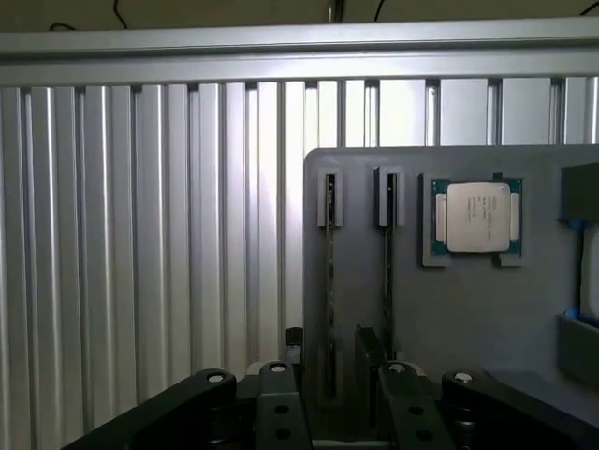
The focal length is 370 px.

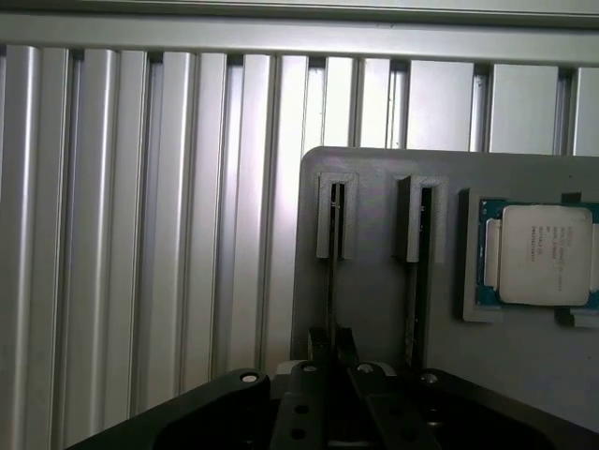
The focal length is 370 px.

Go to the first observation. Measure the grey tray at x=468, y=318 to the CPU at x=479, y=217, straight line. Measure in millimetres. 67 mm.
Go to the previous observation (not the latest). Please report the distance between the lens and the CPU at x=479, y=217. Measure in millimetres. 219 mm.
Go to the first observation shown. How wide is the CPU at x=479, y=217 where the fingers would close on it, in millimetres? 51 mm.
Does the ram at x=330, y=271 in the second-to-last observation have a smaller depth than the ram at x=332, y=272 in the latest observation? No.
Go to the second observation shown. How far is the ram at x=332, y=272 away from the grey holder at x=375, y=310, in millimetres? 34 mm.
